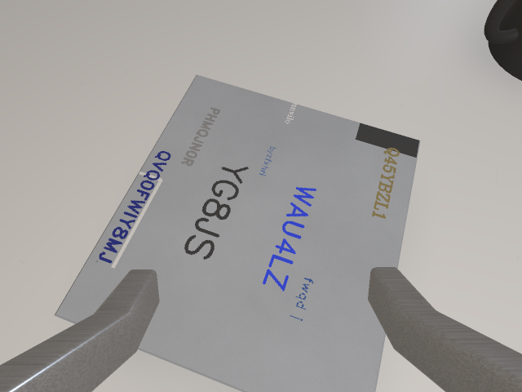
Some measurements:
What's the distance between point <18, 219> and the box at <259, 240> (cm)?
16.9 centimeters
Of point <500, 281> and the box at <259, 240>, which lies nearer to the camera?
the box at <259, 240>
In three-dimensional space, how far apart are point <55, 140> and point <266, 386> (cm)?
22.5 centimeters
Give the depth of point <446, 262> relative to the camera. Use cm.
22.6 centimeters
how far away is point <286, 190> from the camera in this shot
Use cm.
18.5 centimeters
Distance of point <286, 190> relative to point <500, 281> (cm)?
15.4 centimeters
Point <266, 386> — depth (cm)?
14.4 centimeters
